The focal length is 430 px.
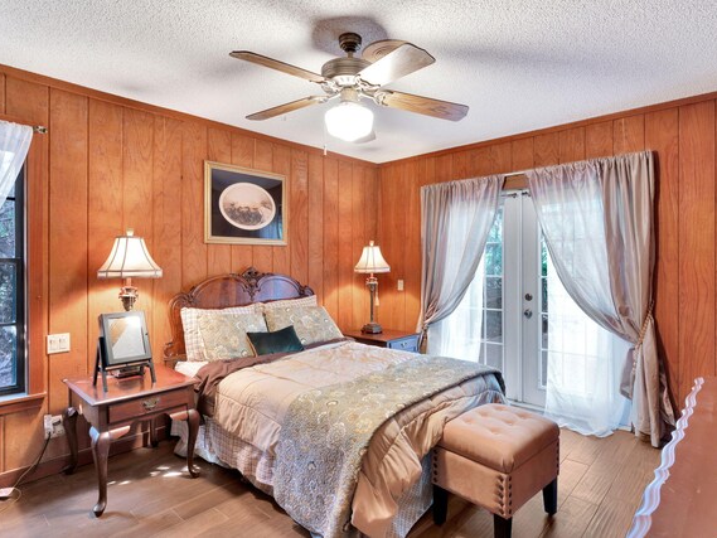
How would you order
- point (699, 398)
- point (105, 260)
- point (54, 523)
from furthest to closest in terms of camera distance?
point (105, 260) → point (54, 523) → point (699, 398)

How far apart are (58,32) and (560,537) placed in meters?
3.60

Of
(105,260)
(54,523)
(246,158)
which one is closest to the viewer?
(54,523)

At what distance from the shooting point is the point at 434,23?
2.10 meters

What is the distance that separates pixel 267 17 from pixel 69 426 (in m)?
2.69

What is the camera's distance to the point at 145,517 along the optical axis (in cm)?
232

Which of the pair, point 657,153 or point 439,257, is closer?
point 657,153

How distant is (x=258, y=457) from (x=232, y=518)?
317 millimetres

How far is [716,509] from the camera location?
1.00 metres

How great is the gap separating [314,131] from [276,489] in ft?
9.35

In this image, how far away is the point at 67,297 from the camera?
9.40ft

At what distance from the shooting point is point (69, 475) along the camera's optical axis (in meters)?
2.78

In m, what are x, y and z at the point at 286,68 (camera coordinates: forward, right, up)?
(1.95, -0.32, 0.91)

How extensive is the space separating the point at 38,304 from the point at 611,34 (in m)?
3.65

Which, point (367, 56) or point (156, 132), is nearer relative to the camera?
point (367, 56)

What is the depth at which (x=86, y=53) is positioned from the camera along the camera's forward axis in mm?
2453

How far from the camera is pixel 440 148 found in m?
4.32

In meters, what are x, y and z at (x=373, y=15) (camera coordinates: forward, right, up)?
(2.04, 0.07, 1.21)

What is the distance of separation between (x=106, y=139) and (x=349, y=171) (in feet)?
7.83

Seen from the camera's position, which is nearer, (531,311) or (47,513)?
(47,513)

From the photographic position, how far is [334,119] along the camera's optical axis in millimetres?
2163

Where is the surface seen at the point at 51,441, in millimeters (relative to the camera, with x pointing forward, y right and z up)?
(2810, -1972, -1109)

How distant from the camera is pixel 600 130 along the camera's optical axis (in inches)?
133
